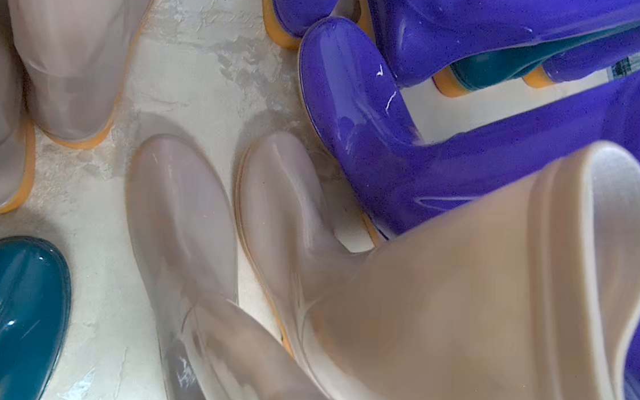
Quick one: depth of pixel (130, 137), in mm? about 322mm
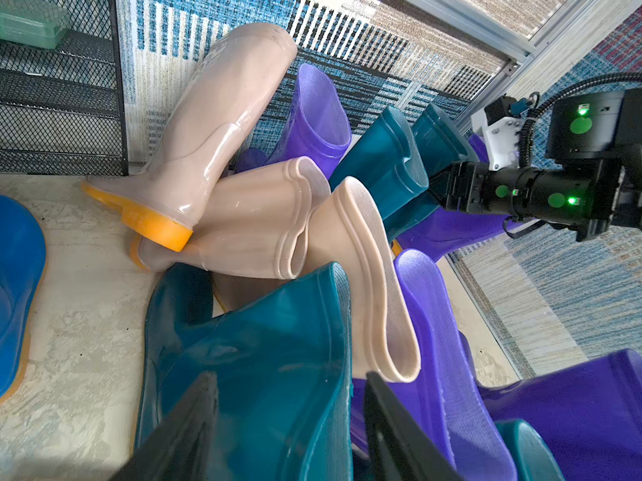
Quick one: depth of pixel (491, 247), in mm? about 773mm
